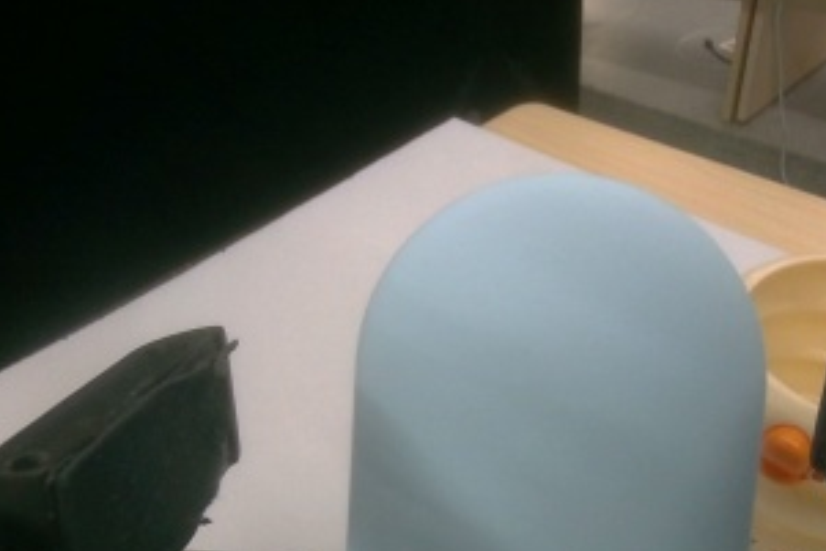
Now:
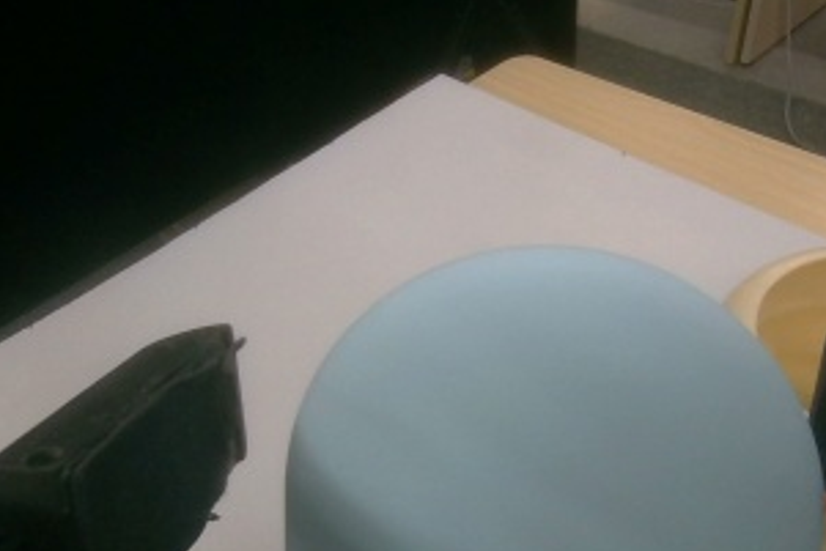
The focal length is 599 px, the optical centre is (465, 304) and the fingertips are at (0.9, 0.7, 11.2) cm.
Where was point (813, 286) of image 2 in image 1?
[796, 290]
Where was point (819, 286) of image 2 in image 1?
[801, 290]
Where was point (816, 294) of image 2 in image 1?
[799, 298]
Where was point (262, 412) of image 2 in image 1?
[258, 419]
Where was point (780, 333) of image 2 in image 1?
[768, 334]
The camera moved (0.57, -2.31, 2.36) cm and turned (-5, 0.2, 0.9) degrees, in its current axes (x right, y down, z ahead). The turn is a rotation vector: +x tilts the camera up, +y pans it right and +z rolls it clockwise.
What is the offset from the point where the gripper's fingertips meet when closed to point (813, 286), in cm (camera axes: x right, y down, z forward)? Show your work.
In image 1: (796, 290)
Lens distortion: small
Without the rotation = (796, 290) rotated by (5, -0.2, -0.9) degrees = (795, 232)
Parallax in y = 232 - 286 = -54 px
Pixels from centre = 232 - 304 = -72 px
Depth = (focal length · move down - pixels from centre · move ahead) / parallax = (599 · (-2.31) - (-72) · 2.36) / (-54) = (-1383.69 - (-169.92)) / (-54) = -1213.77 / (-54) = 22.5 cm
Right of the camera = (x - centre x) · depth / focal length = (813 - 465) · 22.5 / 599 = 13.1 cm
Down from the camera = (y - centre y) · depth / focal length = (286 - 304) · 22.5 / 599 = -0.7 cm
From the fingertips = (right, down, depth) - fingertips = (13.1, -0.7, 22.5) - (0.9, 0.7, 11.2) = (12.2, -1.4, 11.3) cm
Between the fingers? no
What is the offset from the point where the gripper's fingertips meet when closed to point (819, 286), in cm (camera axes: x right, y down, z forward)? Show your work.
In image 1: (801, 290)
Lens distortion: small
Without the rotation = (801, 290) rotated by (5, -0.2, -0.9) degrees = (800, 232)
Parallax in y = 232 - 286 = -54 px
Pixels from centre = 232 - 304 = -72 px
Depth = (focal length · move down - pixels from centre · move ahead) / parallax = (599 · (-2.31) - (-72) · 2.36) / (-54) = (-1383.69 - (-169.92)) / (-54) = -1213.77 / (-54) = 22.5 cm
Right of the camera = (x - centre x) · depth / focal length = (819 - 465) · 22.5 / 599 = 13.3 cm
Down from the camera = (y - centre y) · depth / focal length = (286 - 304) · 22.5 / 599 = -0.7 cm
From the fingertips = (right, down, depth) - fingertips = (13.3, -0.7, 22.5) - (0.9, 0.7, 11.2) = (12.4, -1.4, 11.3) cm
Between the fingers? no
